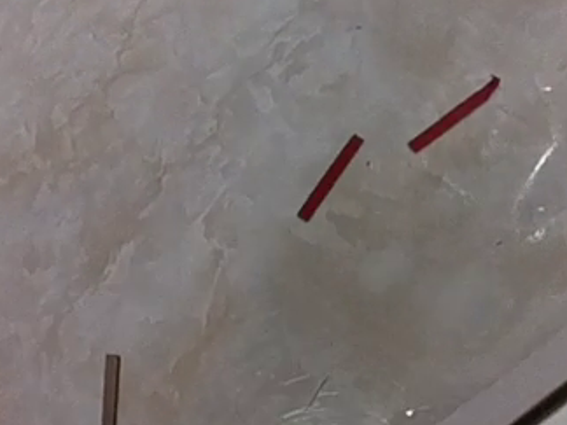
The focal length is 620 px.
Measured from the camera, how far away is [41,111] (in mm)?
254

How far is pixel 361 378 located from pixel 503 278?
0.05 m

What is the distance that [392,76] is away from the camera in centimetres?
22.0

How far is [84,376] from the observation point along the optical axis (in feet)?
0.66

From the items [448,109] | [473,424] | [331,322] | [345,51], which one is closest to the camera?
[473,424]

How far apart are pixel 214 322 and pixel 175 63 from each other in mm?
109

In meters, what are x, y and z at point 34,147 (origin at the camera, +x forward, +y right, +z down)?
(0.246, -0.105, -0.026)

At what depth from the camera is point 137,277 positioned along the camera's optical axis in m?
0.21

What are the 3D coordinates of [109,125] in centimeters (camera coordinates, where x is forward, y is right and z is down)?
(24.1, -7.0, -3.4)

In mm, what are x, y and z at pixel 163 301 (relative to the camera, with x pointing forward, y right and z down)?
(205, -41, 30)

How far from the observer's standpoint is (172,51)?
0.25 meters

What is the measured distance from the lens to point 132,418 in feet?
0.63

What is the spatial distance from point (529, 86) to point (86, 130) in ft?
0.57

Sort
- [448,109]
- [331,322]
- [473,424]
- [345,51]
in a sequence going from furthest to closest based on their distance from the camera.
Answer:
[345,51], [448,109], [331,322], [473,424]

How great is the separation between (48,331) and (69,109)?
94 mm

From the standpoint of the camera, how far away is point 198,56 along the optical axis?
0.803 ft

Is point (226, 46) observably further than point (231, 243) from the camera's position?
Yes

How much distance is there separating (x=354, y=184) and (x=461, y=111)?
0.05m

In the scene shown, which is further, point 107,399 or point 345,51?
point 345,51

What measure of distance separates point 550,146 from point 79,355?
0.581 ft

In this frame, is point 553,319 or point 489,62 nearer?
point 553,319

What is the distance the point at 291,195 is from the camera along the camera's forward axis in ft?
0.69

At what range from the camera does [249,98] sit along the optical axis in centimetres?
23.0
